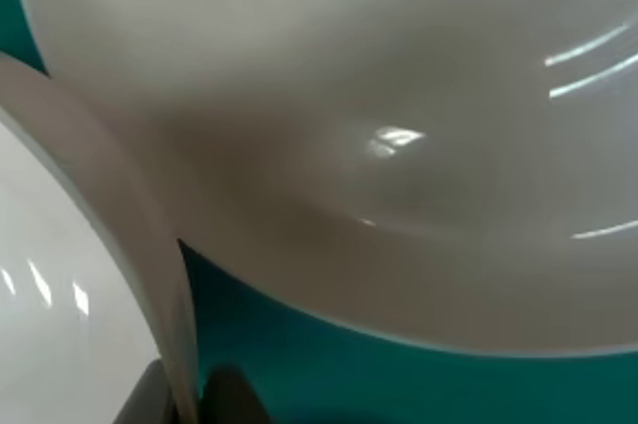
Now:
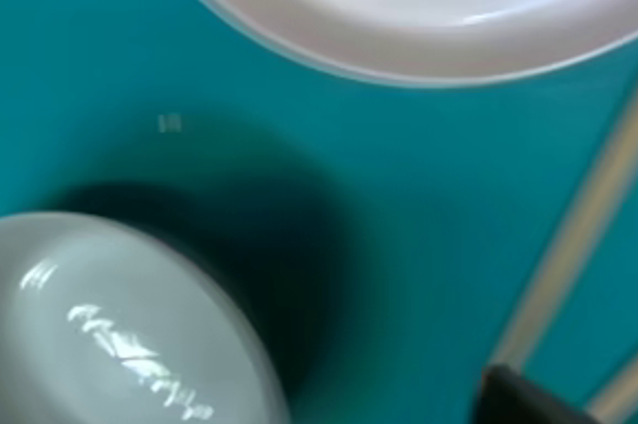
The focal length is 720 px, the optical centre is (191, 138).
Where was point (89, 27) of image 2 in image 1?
hidden
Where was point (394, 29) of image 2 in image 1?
[544, 246]
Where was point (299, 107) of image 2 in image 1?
[432, 385]
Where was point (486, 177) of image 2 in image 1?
out of view
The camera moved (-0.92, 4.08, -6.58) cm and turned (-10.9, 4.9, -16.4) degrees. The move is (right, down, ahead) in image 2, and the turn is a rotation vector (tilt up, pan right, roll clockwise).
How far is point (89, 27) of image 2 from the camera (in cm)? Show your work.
In image 1: hidden, so can't triangulate
Depth by eye ≈ 23.5 cm
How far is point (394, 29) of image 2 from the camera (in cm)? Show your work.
In image 1: (544, 246)
Lens distortion: small
Without the rotation = (544, 246) rotated by (10.9, -4.9, 16.4) degrees = (442, 190)
Shift in y = 190 - 29 = 161 px
Pixels from centre = 190 - 138 = 52 px
Depth = (focal length · move down - pixels from centre · move ahead) / shift = (720 · 4.08 - 52 · (-6.58)) / 161 = (2937.6 - (-342.16)) / 161 = 3279.76 / 161 = 20.4 cm
